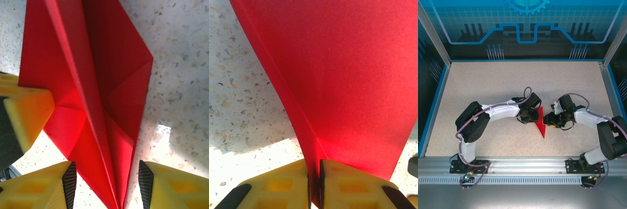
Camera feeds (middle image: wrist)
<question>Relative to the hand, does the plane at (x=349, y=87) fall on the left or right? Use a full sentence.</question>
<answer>Relative to my fingers, the plane at (x=349, y=87) is on my right.</answer>
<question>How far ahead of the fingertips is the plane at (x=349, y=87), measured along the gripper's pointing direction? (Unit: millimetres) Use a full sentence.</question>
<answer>To be level with the plane at (x=349, y=87), the gripper must still advance 19 mm.</answer>
